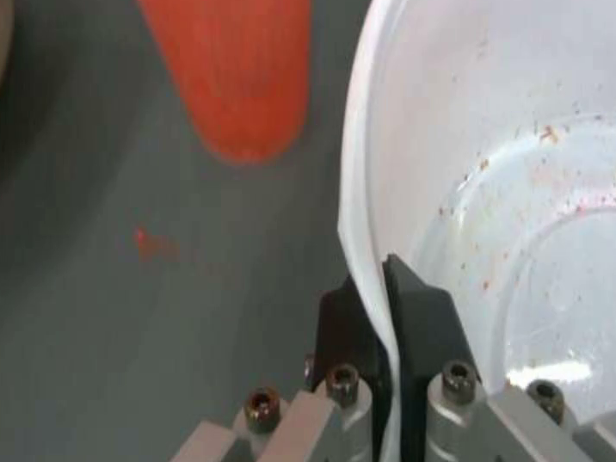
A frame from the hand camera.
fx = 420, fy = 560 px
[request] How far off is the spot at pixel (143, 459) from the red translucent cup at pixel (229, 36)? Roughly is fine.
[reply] 12 cm
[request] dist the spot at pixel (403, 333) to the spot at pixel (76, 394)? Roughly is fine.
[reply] 13 cm
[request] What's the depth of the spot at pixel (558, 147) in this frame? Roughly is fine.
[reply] 16 cm
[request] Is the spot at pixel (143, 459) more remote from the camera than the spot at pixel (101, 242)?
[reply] no
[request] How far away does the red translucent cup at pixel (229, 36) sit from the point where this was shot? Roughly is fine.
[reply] 14 cm
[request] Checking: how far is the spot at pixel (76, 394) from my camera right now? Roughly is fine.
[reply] 16 cm
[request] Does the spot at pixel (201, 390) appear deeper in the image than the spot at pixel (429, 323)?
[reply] yes
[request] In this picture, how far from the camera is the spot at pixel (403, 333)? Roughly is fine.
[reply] 10 cm
